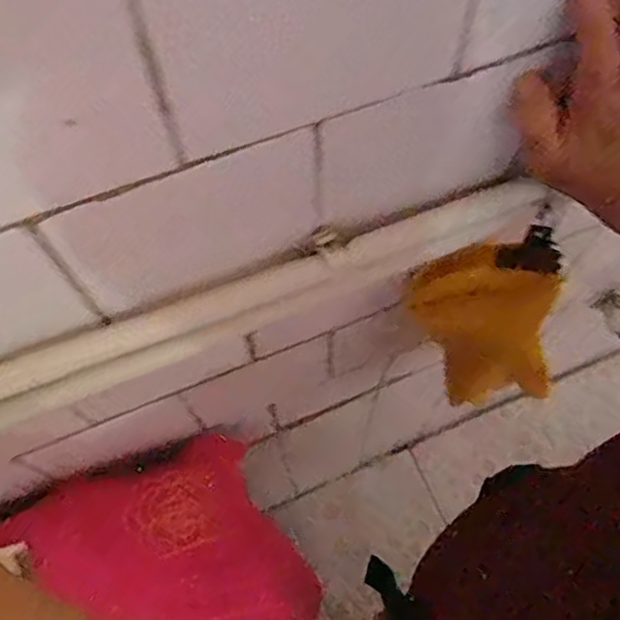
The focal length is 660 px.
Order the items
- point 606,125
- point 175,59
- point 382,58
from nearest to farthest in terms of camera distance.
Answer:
point 175,59 < point 382,58 < point 606,125

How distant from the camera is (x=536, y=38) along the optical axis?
344 millimetres

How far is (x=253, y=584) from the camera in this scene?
25.34 inches

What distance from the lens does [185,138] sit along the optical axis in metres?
0.312

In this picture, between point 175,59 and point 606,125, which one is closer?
point 175,59

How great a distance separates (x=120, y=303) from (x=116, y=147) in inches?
5.68

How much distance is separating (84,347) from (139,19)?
0.242 m

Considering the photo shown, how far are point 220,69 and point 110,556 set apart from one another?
48.9 cm

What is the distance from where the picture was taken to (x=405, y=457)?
4.813ft

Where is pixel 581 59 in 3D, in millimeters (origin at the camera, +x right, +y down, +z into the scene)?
(146, -135, 354)

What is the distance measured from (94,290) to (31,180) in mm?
123

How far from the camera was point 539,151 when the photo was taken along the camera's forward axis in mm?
410

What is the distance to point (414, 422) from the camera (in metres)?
1.461

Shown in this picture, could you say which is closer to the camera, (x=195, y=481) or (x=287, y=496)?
(x=195, y=481)

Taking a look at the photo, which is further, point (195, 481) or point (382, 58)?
point (195, 481)

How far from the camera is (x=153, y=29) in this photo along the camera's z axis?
0.254m

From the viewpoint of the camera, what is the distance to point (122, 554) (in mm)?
617

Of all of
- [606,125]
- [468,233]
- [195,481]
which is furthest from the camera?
[195,481]

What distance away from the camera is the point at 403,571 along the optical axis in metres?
1.427

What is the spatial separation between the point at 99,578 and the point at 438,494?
0.989m

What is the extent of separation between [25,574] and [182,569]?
5.47 inches

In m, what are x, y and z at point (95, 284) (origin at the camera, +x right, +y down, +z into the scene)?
(-0.136, -0.016, 0.417)

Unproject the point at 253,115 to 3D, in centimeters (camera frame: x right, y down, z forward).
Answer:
(-2.8, -9.6, 32.4)
